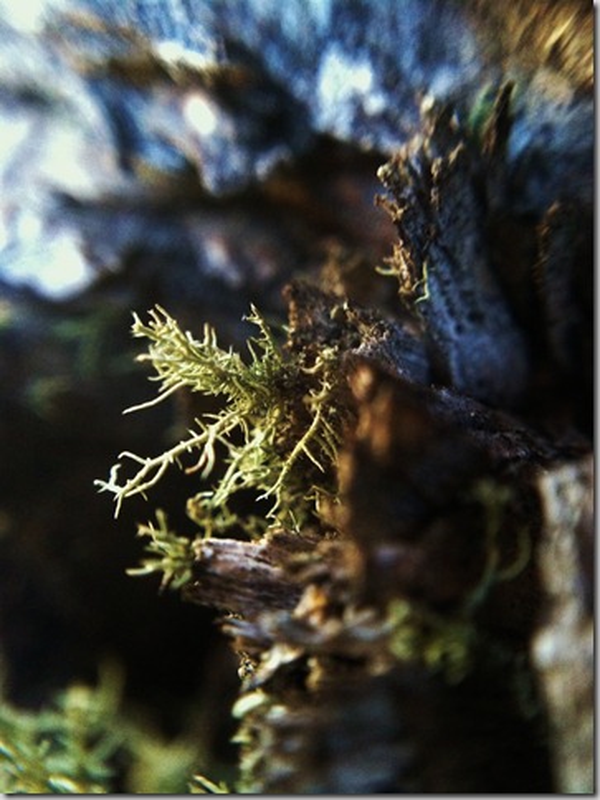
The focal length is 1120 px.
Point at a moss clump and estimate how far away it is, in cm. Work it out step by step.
Position in the image: (247, 425)
Edges: (136, 316), (318, 498)
Apparent span = sqrt((318 - 136)**2 + (498 - 316)**2) = 257 px
Physical span ~ 2.4 cm
Distance = focal length * physical span / apparent span = 1120 * 2.4 / 257 = 10.5 cm
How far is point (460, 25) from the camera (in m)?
0.125
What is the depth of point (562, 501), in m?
0.083
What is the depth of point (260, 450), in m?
0.104
